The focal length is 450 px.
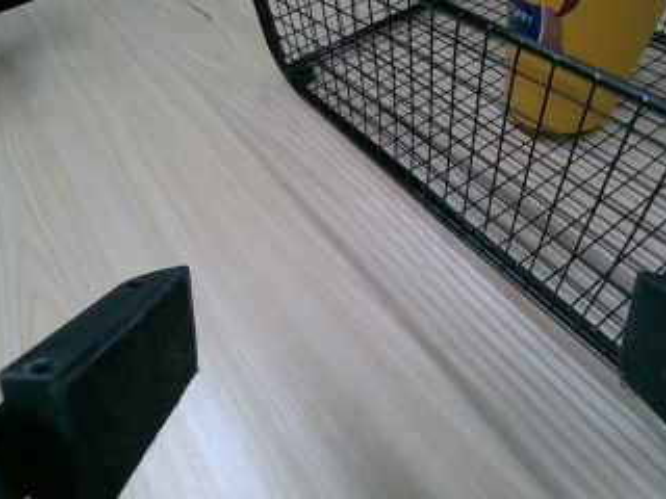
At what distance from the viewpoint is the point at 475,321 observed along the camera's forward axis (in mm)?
190

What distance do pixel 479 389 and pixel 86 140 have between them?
29.9 centimetres

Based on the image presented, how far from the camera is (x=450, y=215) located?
0.732ft

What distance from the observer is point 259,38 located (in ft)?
1.205

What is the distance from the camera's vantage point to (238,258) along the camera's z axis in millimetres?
233

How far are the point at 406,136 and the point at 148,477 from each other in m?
0.210

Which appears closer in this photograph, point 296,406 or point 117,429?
point 117,429

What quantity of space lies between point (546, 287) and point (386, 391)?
0.080m

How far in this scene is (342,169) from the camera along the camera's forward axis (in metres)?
0.260

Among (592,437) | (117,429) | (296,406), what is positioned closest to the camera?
(117,429)

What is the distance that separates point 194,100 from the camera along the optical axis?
0.328 m

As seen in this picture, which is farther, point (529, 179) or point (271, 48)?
point (271, 48)

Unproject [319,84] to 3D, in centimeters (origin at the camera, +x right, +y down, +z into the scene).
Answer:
(-0.9, -11.2, 30.8)

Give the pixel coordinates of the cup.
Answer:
(590, 57)

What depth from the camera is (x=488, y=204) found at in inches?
8.77

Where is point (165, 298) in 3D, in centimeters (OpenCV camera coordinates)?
(-2.9, 0.8, 8.0)

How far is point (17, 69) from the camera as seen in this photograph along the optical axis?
0.398m

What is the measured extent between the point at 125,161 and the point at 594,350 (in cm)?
28.4
